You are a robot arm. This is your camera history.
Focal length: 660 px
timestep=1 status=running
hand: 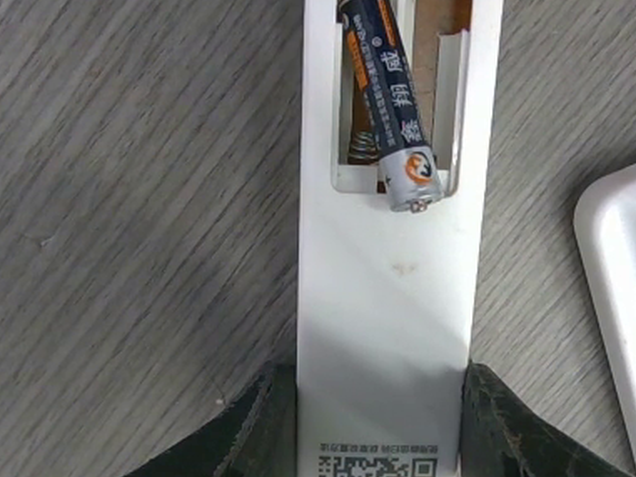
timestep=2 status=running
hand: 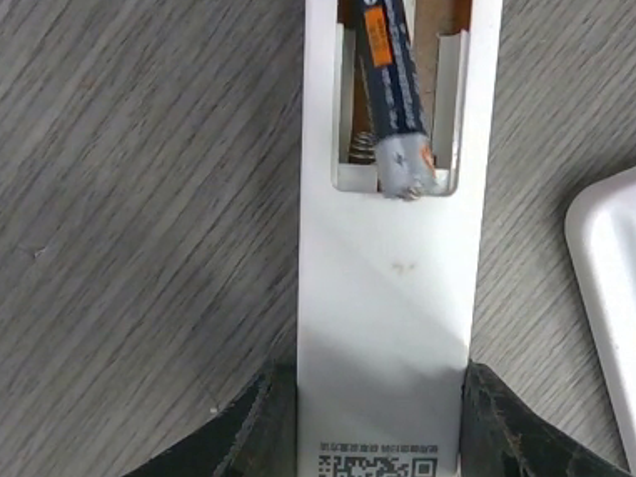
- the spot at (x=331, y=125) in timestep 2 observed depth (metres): 0.121
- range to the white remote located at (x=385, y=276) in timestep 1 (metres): 0.125
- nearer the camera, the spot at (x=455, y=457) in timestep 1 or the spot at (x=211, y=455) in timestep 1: spot at (x=211, y=455) in timestep 1
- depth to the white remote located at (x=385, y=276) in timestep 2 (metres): 0.125
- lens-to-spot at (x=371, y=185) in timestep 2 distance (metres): 0.123
